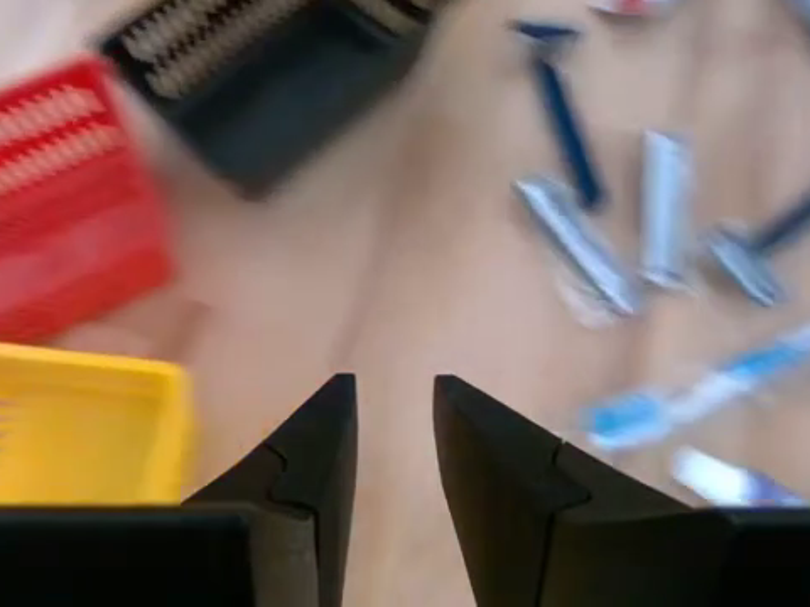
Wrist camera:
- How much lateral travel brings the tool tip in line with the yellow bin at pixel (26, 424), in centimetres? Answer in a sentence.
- Relative to the jaws, the side-to-side position of the yellow bin at pixel (26, 424) is 16.1 cm to the left.
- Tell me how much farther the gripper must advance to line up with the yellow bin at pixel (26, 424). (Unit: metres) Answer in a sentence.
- Measured along the approach axis, the fingertips are short of the yellow bin at pixel (26, 424) by 0.124 m.
